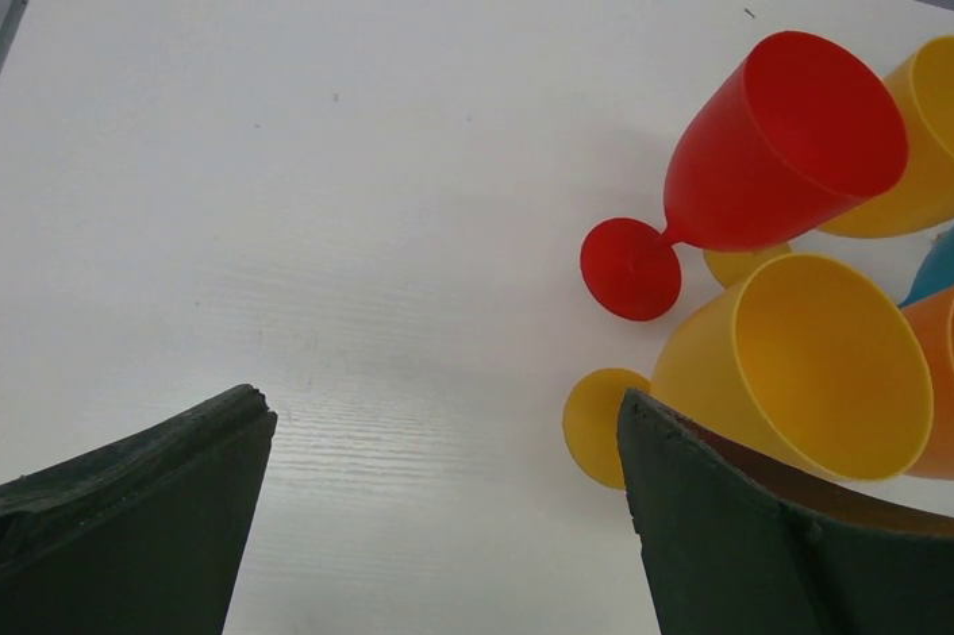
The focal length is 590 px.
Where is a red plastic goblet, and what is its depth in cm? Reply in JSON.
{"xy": [831, 149], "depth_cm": 27.9}
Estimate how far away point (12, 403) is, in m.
0.298
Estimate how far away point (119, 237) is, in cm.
33.4
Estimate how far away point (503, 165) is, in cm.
40.2
